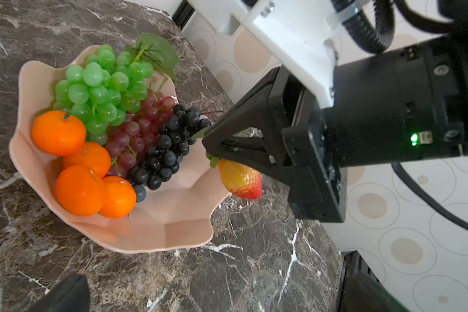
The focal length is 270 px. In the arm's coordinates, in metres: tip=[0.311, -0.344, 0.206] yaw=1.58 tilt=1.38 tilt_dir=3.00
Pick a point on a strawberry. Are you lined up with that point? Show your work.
Strawberry: at (241, 179)
Where the gripper would land if lowered vertically: below the picture
Gap right in the picture ≈ 0.060 m
Gap up in the picture ≈ 0.107 m
Picture right, in the arm's axes = (cos(yaw), sin(yaw)) = (cos(1.58), sin(1.58)) = (-0.009, 1.000)
Picture up, in the arm's axes = (-sin(yaw), cos(yaw)) = (-1.000, -0.009)
Move = gap right × picture right + gap up × picture up = 0.060 × (-0.009, 1.000) + 0.107 × (-1.000, -0.009) = (-0.108, 0.059) m
Goal = tip + move = (0.311, -0.344) + (-0.108, 0.059) = (0.203, -0.285) m
Length of the move = √((-0.108)² + 0.059²) = 0.123 m
Lined up (within 0.02 m)? 0.123 ≥ 0.02, so no
